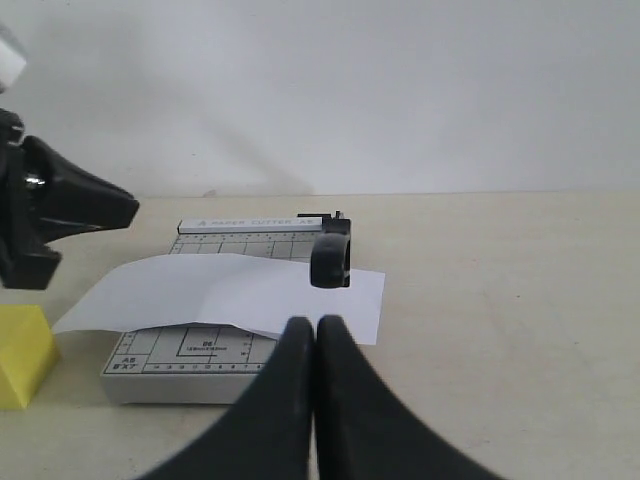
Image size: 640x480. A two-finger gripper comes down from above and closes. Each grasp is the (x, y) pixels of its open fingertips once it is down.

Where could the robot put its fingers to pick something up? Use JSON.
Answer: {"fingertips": [[295, 286], [366, 286]]}

